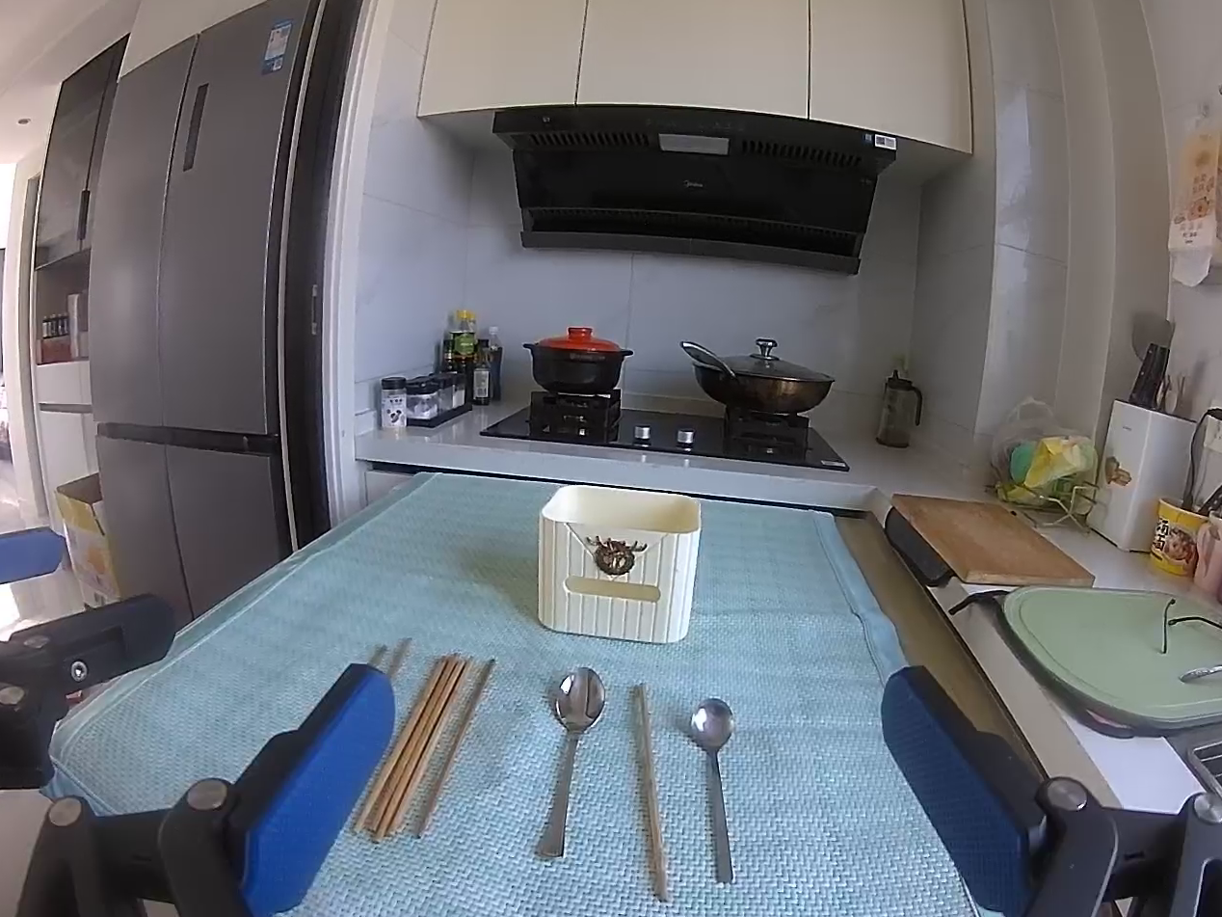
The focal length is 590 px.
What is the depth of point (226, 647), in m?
0.488
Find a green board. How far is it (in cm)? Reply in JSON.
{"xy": [1097, 644], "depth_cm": 44.8}
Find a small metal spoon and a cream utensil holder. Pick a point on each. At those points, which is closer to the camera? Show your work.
Small metal spoon: at (577, 701), depth ≈ 47.3 cm
Cream utensil holder: at (615, 553), depth ≈ 57.2 cm
Depths: 47.3 < 57.2
Closer to the camera: small metal spoon
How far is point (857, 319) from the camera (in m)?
1.472
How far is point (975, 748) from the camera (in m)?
0.079
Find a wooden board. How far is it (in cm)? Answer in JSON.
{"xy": [979, 540], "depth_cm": 71.7}
